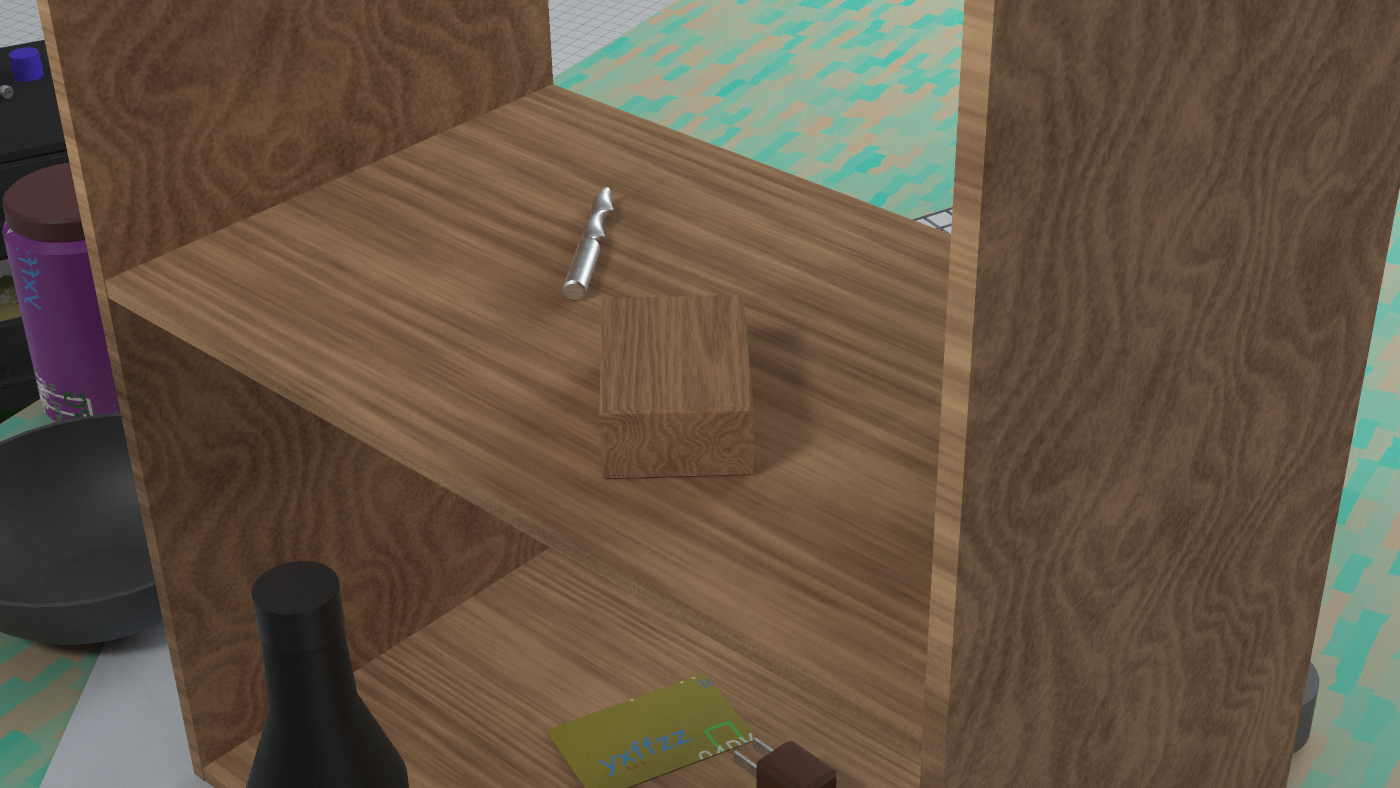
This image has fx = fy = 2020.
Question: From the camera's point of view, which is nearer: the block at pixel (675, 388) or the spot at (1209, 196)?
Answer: The spot at (1209, 196)

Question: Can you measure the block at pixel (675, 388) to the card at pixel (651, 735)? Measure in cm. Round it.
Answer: About 33 cm

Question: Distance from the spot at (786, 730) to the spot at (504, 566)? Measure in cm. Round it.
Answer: About 19 cm

